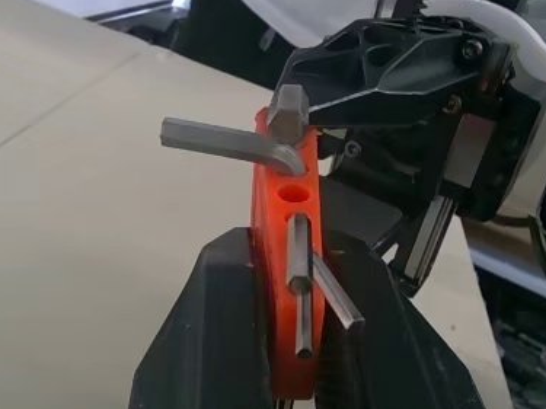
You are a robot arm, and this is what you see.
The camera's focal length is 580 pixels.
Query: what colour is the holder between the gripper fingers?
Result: Bright orange-red
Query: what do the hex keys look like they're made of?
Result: Metal, probably steel
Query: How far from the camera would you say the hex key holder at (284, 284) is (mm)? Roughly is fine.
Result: 75 millimetres.
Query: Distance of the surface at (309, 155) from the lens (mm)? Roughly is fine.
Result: 89 millimetres.
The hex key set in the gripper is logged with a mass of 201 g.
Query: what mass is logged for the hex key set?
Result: The hex key set is logged at 201 g.
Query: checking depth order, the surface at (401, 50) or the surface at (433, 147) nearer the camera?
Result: The surface at (401, 50).
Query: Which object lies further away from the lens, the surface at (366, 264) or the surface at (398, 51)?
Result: The surface at (398, 51).
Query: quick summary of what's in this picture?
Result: A gripper with dark fingers is holding an orange-red holder with several hex keys in it, above a pale tabletop, with black mechanical parts behind it.
